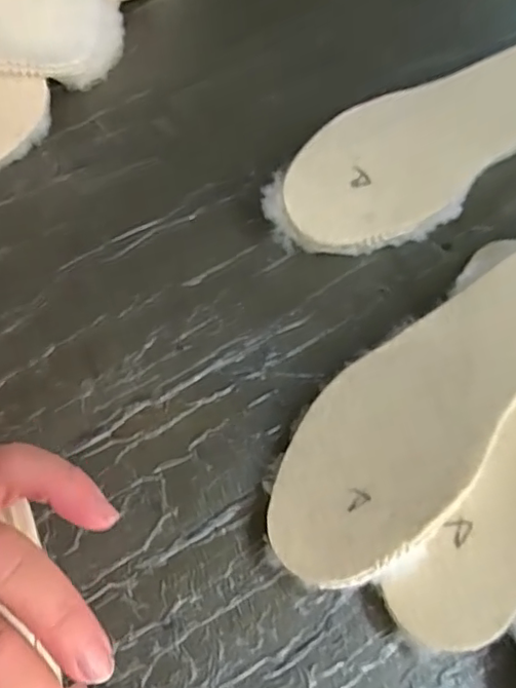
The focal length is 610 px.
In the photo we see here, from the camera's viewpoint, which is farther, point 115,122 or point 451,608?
point 115,122

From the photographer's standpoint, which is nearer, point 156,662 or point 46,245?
point 156,662

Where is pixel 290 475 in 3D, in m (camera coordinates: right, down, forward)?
(0.018, 0.072, 0.328)

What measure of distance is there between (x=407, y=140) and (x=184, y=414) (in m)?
0.231

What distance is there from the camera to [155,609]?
0.986ft

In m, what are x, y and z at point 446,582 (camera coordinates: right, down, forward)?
(0.096, 0.122, 0.306)

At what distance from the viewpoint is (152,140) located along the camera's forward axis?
43.0cm

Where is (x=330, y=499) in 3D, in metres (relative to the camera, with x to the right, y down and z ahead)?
(0.038, 0.081, 0.313)

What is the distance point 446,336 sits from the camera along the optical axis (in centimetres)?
34.9

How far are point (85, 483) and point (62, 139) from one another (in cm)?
31.2

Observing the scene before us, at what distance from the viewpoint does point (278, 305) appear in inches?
15.48

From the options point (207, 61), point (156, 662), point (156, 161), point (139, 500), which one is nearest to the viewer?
point (156, 662)

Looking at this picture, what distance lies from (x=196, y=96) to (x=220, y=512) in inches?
11.48

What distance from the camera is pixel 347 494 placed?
31.2cm

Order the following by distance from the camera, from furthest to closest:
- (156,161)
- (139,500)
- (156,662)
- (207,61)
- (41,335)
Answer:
(207,61), (156,161), (41,335), (139,500), (156,662)

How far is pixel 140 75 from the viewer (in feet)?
1.478

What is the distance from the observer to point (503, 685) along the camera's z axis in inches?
12.25

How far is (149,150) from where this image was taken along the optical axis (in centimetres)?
42.5

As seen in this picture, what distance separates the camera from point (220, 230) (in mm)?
409

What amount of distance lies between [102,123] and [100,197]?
0.197 feet

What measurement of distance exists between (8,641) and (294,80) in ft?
1.423

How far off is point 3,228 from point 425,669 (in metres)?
0.356

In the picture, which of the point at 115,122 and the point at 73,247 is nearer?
the point at 73,247
